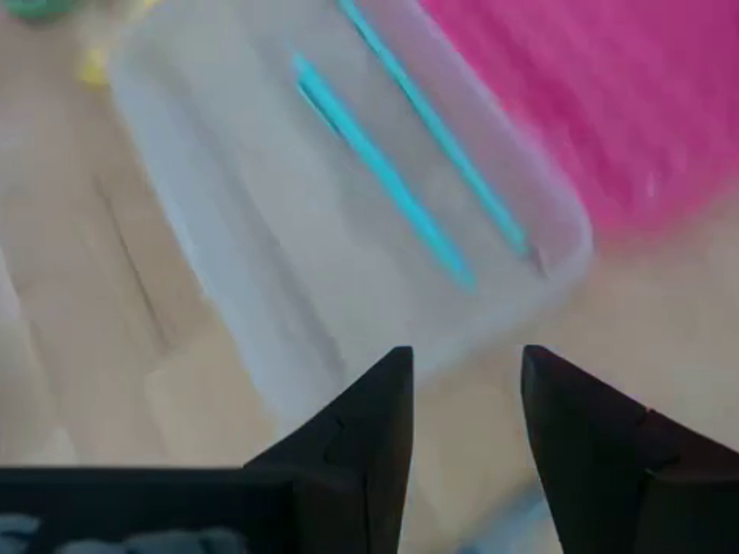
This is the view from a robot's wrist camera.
How far does point (x=361, y=225) lie from the point of view of this shot? -> The depth is 8.8 inches.
What's the depth of point (x=391, y=507) in this frame? -> Somewhere near 3.0 inches.
is point (x=233, y=191) more distant from the lens than point (x=494, y=185)
Write 1 for yes and 0 for no. -> 1
Could you tell me how far apart point (x=233, y=191) and point (x=3, y=287) really are? -> Approximately 5.7 inches.
